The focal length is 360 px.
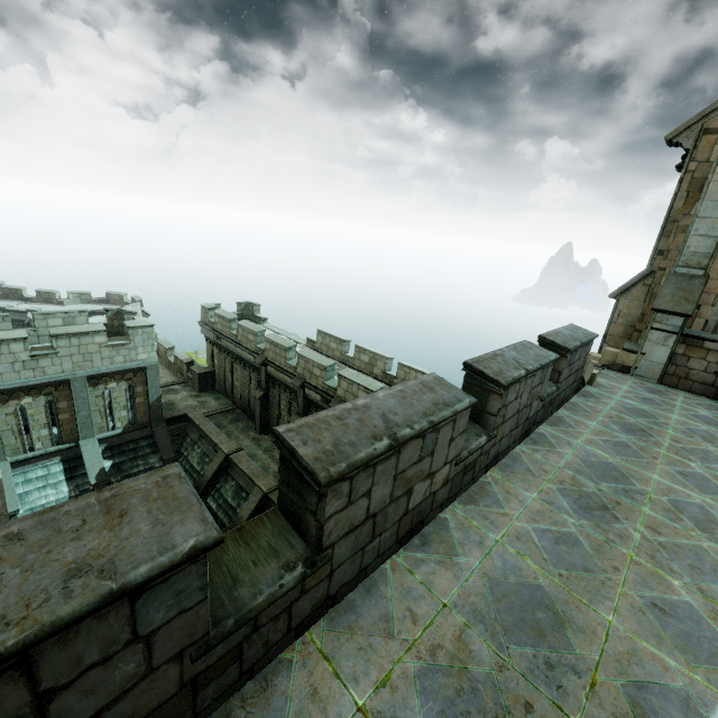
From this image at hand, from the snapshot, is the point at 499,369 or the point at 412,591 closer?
the point at 412,591

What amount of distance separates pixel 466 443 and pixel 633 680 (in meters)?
2.55

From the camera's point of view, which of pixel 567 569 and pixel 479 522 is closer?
pixel 567 569

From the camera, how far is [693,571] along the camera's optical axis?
426cm

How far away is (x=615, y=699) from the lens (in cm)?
292

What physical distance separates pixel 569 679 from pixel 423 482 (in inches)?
76.5

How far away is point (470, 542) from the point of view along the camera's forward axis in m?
4.29

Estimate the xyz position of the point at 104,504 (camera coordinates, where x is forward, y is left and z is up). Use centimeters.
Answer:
(203, 144, -82)

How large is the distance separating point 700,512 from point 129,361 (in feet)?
69.4

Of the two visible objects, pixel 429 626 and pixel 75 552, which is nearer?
pixel 75 552

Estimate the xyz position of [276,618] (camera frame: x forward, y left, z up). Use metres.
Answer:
(2.75, 0.63, -1.99)

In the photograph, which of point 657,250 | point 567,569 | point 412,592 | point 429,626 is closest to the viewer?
point 429,626

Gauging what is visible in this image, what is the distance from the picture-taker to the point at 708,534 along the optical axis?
4.89 m

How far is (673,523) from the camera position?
5.03m

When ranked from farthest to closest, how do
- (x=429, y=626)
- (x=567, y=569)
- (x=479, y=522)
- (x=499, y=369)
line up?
(x=499, y=369)
(x=479, y=522)
(x=567, y=569)
(x=429, y=626)

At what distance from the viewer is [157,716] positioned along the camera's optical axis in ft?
7.14

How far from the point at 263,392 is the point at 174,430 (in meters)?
5.79

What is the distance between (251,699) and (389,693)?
104 cm

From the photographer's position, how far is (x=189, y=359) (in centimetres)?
2636

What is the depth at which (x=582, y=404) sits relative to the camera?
871cm

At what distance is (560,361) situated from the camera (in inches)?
289

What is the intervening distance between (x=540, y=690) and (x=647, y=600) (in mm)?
1837

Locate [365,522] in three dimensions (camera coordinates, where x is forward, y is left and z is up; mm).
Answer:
(3305, -57, -1503)
